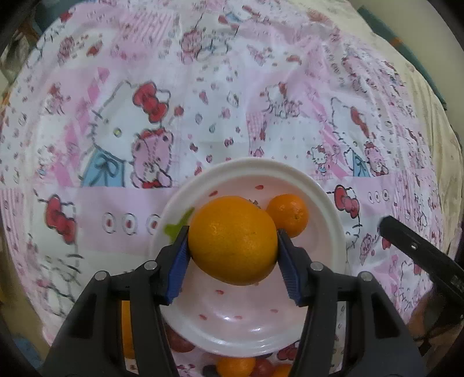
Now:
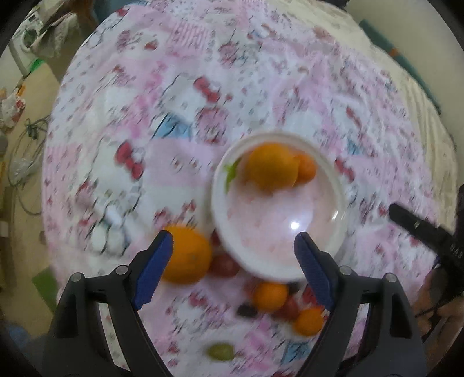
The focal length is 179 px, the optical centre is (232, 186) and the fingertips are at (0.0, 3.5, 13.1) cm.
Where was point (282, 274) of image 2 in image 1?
[250, 348]
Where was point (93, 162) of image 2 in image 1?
[31, 220]
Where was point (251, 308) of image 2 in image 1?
[216, 371]
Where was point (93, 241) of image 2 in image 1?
[50, 303]
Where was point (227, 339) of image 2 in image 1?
out of view
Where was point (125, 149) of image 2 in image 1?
[54, 204]
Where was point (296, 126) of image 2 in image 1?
[282, 141]
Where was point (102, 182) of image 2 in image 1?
[40, 246]
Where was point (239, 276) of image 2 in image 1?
[197, 350]
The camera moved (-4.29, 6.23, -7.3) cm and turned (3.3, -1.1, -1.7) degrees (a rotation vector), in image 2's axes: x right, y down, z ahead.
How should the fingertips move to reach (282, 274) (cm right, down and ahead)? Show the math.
Same point in image 1: (250, 348)
Lens distortion: too large to triangulate
Depth by eye ~ 18.1 cm
Right of the camera ~ 5.7 cm
Down from the camera ~ 10.0 cm
Offset = (right, down, depth) - fingertips = (5.7, 10.0, 18.1) - (0.0, 3.5, 13.1) = (5.7, 6.5, 5.0) cm
Would the fingertips close on that exact spot? no
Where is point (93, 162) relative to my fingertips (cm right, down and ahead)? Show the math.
Same point in image 1: (31, 220)
Lens distortion: too large to triangulate
Depth by eye ~ 16.3 cm
Right of the camera ~ -16.5 cm
Down from the camera ~ -2.8 cm
Offset = (right, down, depth) - fingertips = (-16.5, -2.8, 16.3) - (0.0, 3.5, 13.1) = (-16.5, -6.3, 3.2) cm
Would the fingertips close on that exact spot? no
